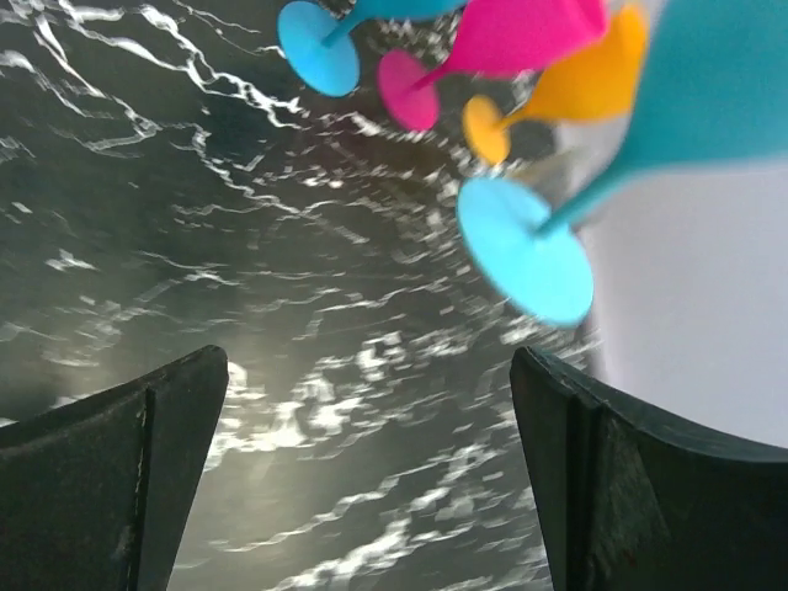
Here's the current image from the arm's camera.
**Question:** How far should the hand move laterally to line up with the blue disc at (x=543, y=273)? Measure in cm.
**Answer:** Right 6.9 cm.

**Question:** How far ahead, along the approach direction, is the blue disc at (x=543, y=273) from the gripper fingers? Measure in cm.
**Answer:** 5.0 cm.

